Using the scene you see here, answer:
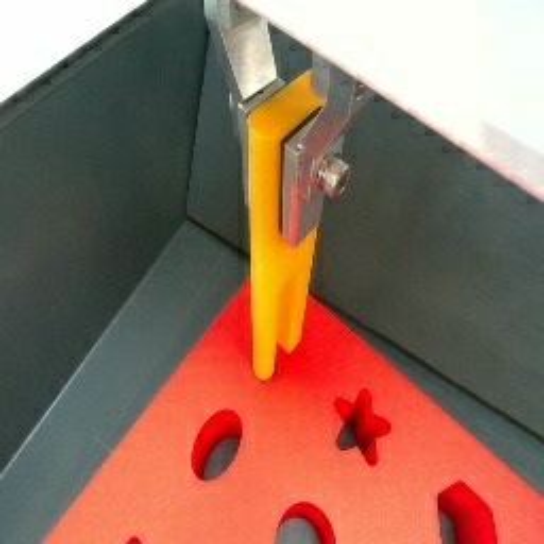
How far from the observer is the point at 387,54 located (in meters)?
0.07

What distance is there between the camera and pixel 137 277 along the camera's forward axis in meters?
0.32

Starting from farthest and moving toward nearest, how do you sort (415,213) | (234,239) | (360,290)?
(234,239)
(360,290)
(415,213)

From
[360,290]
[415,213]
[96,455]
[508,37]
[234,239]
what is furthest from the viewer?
[234,239]

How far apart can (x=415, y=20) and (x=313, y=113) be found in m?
0.06

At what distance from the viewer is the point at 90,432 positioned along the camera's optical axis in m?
0.26

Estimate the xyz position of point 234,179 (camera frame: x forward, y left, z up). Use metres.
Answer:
(0.333, 0.031, 0.070)

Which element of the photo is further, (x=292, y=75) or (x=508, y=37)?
(x=292, y=75)

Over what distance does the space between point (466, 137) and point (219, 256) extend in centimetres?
28.9

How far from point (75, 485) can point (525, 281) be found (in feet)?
1.17

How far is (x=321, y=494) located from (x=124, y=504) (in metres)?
0.12

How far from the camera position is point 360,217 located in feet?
0.96

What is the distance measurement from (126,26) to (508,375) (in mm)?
369

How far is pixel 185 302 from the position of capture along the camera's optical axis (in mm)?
315

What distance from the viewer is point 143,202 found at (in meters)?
0.31

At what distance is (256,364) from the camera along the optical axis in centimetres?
21.6

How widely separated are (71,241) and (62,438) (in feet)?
0.38

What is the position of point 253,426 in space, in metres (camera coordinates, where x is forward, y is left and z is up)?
(0.216, 0.008, -0.076)

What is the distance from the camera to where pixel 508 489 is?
0.20 metres

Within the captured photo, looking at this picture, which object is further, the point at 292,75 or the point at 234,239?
the point at 234,239

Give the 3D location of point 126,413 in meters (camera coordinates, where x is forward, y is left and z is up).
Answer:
(0.267, 0.113, -0.086)

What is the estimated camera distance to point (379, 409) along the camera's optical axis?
0.22 metres
